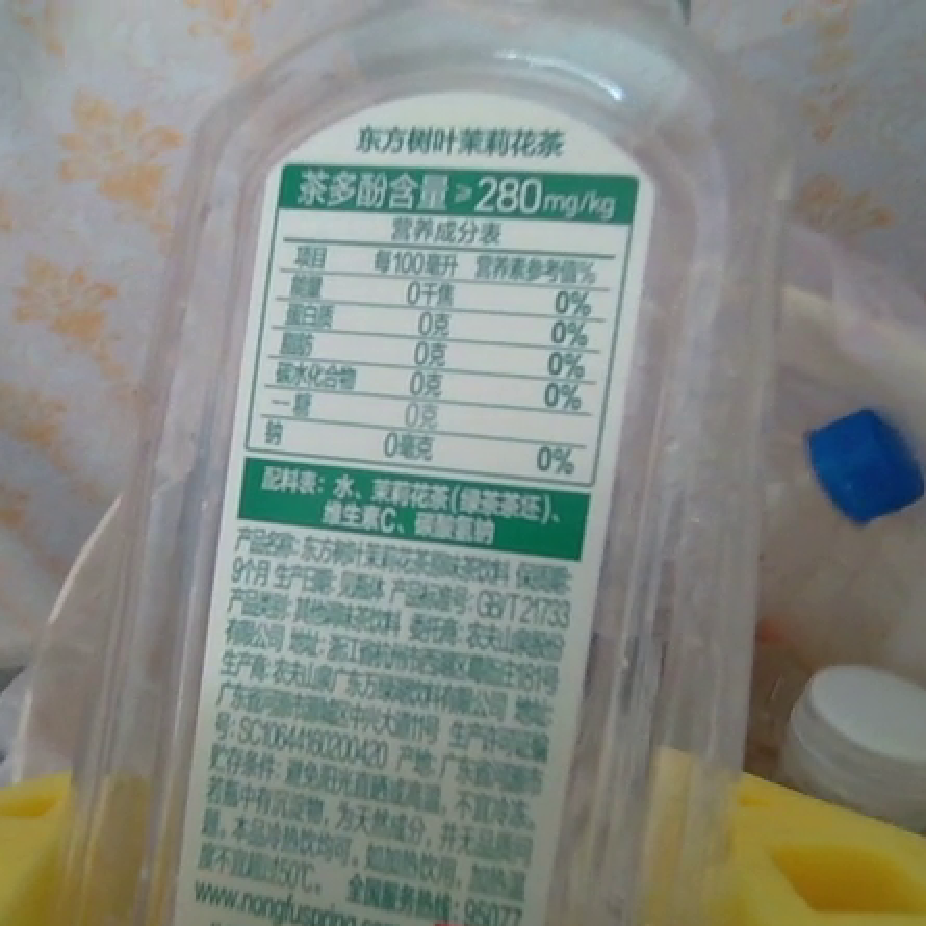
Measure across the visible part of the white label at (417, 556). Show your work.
True span ≈ 3.1 cm
Edges: (221, 529), (596, 582)
Apparent span = √((596 − 221)² + (582 − 529)²) = 379 px
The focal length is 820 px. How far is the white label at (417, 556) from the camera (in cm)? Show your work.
Depth = focal length × true span / apparent span = 820 × 3.1 / 379 = 6.7 cm
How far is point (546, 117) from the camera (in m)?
0.065
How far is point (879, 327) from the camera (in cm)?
21.3
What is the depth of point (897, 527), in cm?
23.2
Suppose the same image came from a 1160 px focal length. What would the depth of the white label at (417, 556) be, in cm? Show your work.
Depth = focal length × true span / apparent span = 1160 × 3.1 / 379 = 9.5 cm
